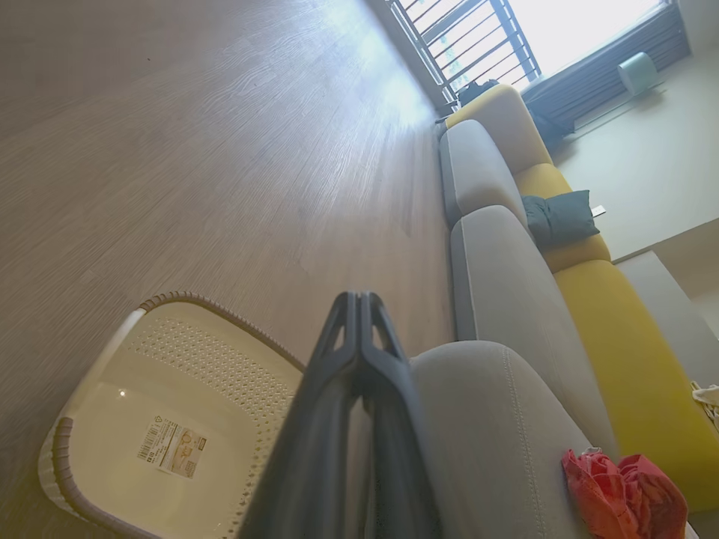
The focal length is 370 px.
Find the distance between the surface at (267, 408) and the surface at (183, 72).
0.73 meters

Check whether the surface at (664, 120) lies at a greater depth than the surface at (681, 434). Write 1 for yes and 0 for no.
1

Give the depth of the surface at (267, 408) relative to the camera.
0.54 meters

